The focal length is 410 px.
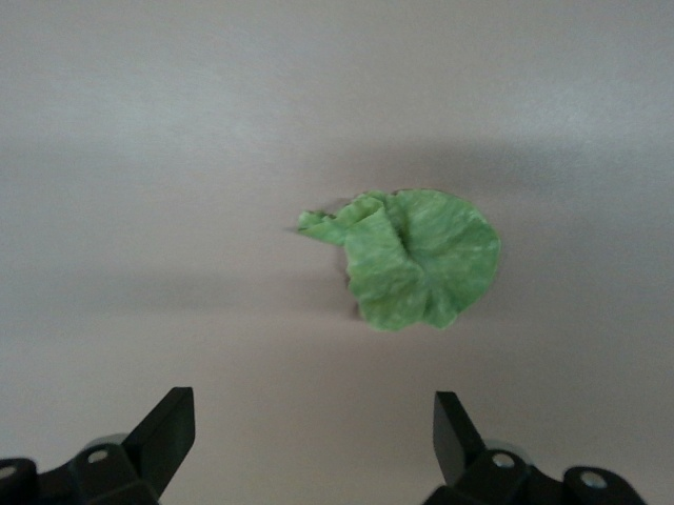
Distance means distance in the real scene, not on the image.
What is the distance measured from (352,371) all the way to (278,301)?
83 mm

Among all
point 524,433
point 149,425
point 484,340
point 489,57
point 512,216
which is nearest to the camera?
point 149,425

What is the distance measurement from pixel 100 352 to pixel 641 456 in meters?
0.459

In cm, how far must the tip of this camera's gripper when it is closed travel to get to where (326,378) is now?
16.8

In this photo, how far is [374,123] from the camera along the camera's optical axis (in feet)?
0.909

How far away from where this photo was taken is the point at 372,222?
0.927ft

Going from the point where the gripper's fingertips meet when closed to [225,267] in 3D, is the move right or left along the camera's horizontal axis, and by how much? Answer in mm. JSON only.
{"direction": "left", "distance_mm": 75}

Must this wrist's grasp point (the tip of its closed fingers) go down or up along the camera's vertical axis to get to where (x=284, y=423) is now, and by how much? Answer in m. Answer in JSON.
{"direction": "down", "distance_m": 0.077}

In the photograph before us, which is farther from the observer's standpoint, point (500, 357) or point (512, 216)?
point (500, 357)

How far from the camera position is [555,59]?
0.871 feet

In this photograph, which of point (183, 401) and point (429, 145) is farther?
point (429, 145)

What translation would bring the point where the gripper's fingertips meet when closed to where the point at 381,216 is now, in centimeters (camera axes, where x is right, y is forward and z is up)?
(3.9, 11.7, 9.0)

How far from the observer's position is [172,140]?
11.02 inches

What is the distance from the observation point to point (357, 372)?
0.327 metres

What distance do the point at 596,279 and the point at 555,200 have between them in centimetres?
7.1

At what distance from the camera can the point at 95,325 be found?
0.317m

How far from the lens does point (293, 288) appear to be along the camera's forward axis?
0.309m

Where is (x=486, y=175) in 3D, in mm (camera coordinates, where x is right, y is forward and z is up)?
(102, 286, 58)

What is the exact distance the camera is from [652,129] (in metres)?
0.277

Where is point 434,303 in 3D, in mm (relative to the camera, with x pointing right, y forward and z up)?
(71, 306, -35)

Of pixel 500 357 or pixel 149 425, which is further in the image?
pixel 500 357

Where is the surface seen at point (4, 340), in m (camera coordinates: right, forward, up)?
(-0.265, 0.320, -0.066)

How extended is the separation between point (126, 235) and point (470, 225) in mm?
249

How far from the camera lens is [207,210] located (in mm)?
293

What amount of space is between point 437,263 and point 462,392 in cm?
11.6

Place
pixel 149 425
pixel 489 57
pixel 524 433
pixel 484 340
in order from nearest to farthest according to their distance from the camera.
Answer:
pixel 149 425 < pixel 489 57 < pixel 484 340 < pixel 524 433

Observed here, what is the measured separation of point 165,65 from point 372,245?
0.601ft
